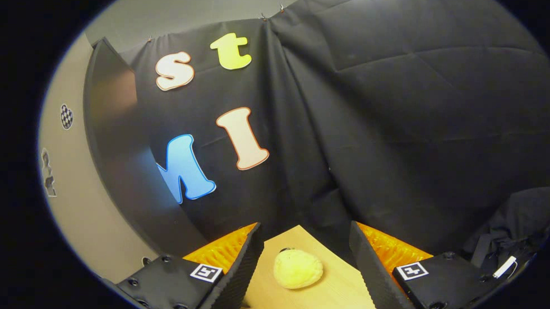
Seen from the camera, the spot at (x=269, y=20) lies further off than the spot at (x=276, y=262) by about 31.5 cm.
From the spot at (x=418, y=217) to the spot at (x=276, y=262) it is 61.2 cm.
Between the spot at (x=353, y=277) and the spot at (x=334, y=270), the one more in the foreground is the spot at (x=353, y=277).
In this image, the depth of the spot at (x=418, y=217) is roughly 52.1 cm.
The z-distance from the camera to the spot at (x=175, y=180) is 66.4 cm.
